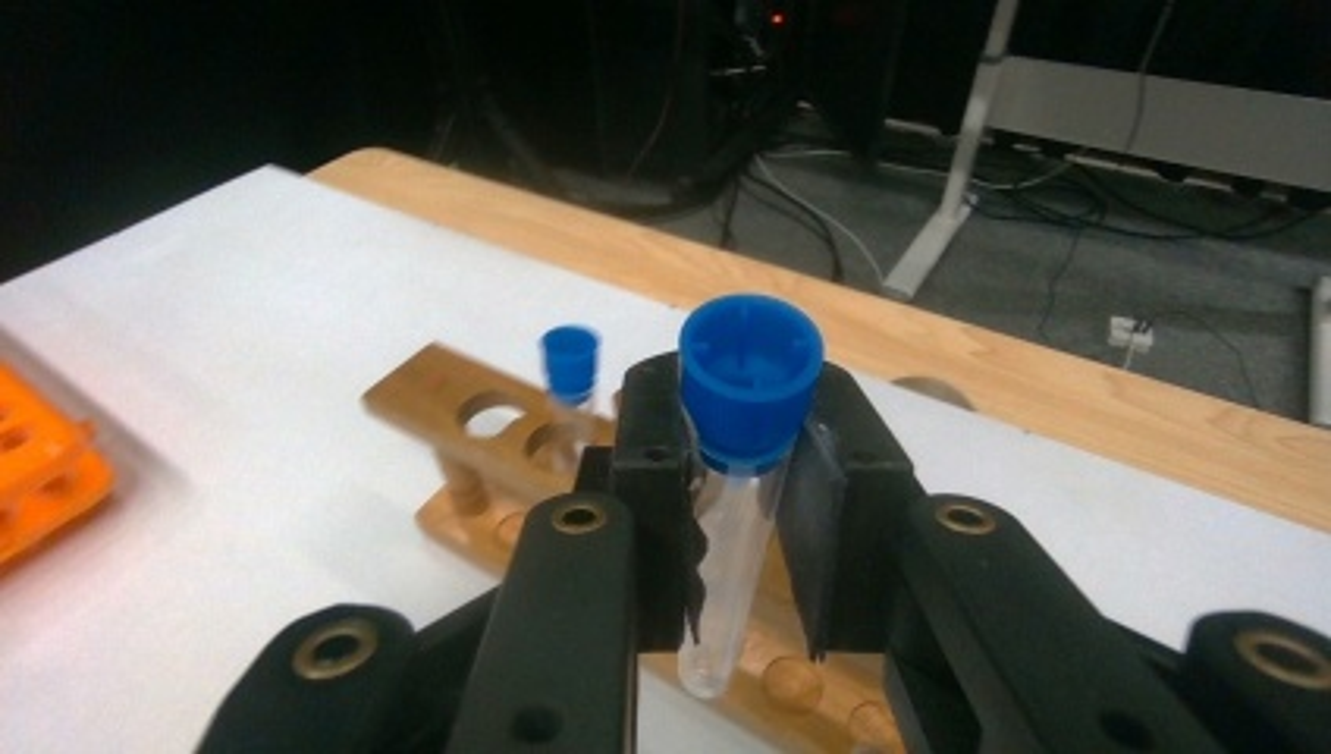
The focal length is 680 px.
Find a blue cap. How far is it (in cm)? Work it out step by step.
Location: (751, 340)
Edges: (750, 296), (750, 469)
Span in pixels = 469 - 296 = 173 px
Real span ≈ 1.8 cm
Distance from the camera = focal length * real span / span in pixels = 680 * 1.8 / 173 = 7.1 cm
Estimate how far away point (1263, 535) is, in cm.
28.4
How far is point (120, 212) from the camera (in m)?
0.999
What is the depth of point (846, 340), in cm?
41.5
